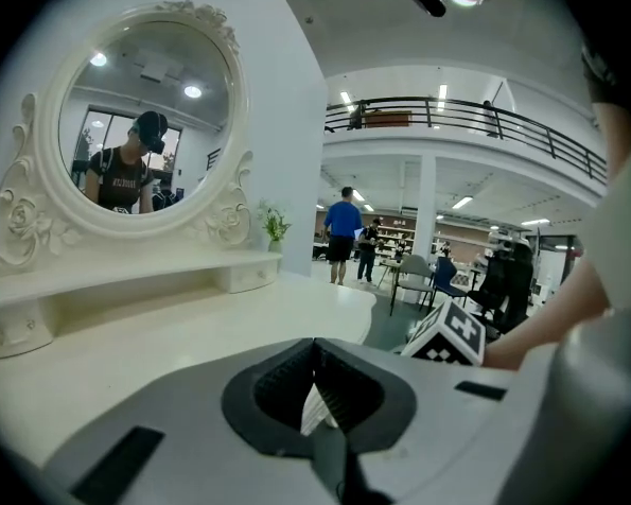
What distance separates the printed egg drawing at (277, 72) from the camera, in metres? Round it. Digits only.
No printed egg drawing in this image
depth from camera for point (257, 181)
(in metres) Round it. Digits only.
0.51
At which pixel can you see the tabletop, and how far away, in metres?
(182, 336), 0.19 meters
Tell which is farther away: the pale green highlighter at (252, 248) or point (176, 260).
Not in this picture
